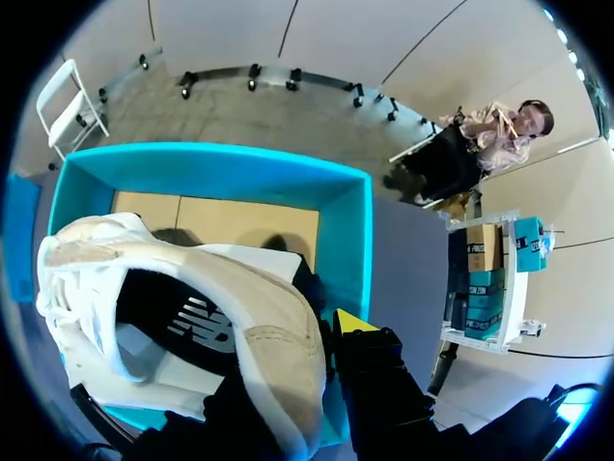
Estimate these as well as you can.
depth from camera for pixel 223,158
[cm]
15.9 cm
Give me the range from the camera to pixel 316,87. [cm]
131.4 cm
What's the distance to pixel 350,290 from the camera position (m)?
0.183 m
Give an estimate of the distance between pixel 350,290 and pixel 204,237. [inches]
8.1 in
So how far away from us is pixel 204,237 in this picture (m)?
0.260 m
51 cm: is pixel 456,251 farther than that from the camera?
yes
